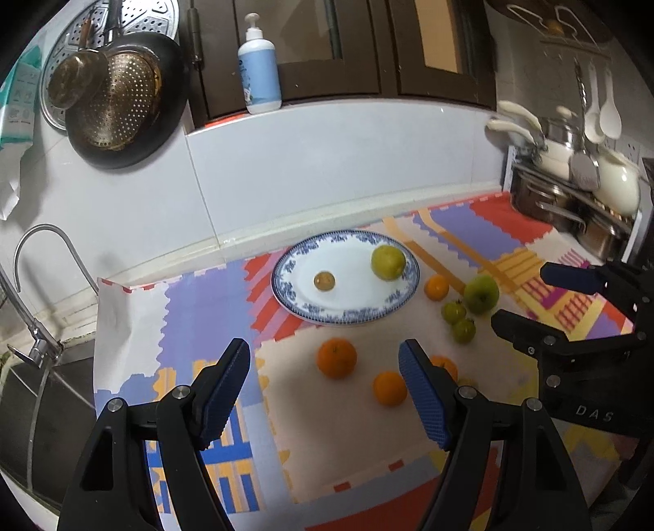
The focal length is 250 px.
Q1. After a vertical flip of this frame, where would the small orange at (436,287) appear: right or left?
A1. right

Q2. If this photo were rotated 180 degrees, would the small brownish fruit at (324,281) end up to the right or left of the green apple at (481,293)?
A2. right

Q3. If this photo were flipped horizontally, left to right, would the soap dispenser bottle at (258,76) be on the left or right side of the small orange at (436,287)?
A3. right

